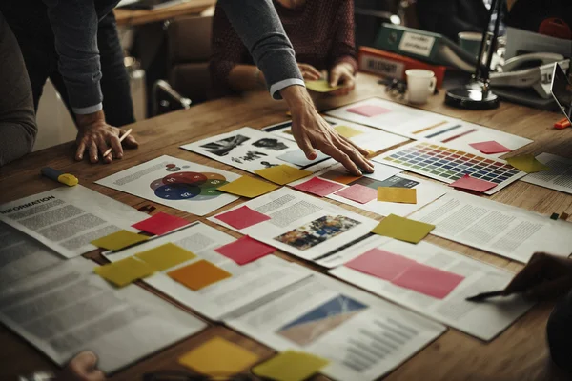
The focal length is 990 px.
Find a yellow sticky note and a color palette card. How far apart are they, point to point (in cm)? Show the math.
Yellow sticky note: pixel (218, 358), depth ≈ 114.1 cm
Color palette card: pixel (451, 164), depth ≈ 168.1 cm
Offset across the image ≈ 43.1 cm
Depth offset = 168.1 − 114.1 = 54.0 cm
Distance = √(offset across the image² + depth offset²) = √(43.1² + 54.0²) = 69.1 cm
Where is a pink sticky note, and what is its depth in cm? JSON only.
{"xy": [428, 280], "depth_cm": 128.9}
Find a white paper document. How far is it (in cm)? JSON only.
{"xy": [456, 300], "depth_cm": 124.9}
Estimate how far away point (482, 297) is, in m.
1.25
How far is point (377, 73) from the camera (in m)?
2.27
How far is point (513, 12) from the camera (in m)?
2.19
